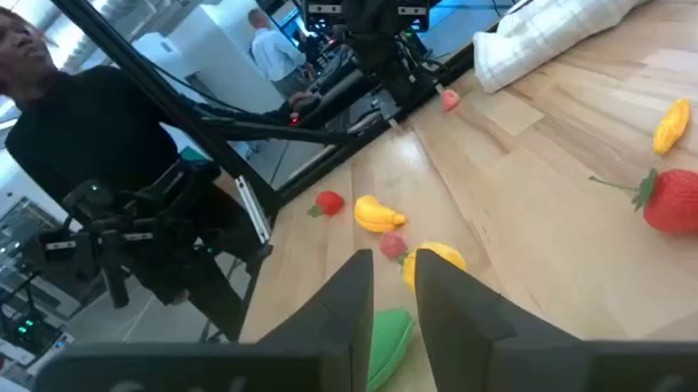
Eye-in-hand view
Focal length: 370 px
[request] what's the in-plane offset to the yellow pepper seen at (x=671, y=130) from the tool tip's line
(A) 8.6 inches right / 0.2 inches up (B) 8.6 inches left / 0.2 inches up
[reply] A
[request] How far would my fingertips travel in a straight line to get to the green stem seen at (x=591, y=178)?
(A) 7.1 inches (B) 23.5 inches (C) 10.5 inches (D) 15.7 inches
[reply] C
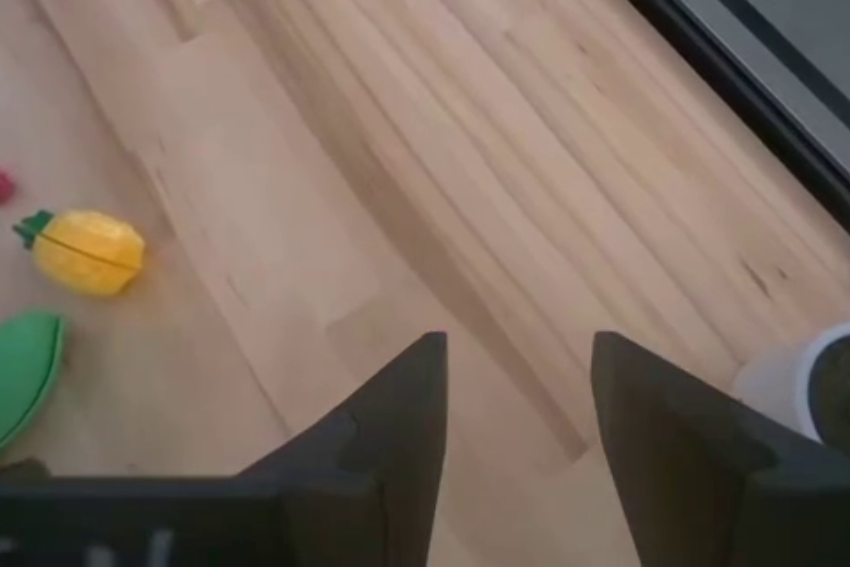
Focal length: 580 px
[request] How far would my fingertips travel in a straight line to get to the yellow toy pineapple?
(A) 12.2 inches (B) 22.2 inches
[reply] A
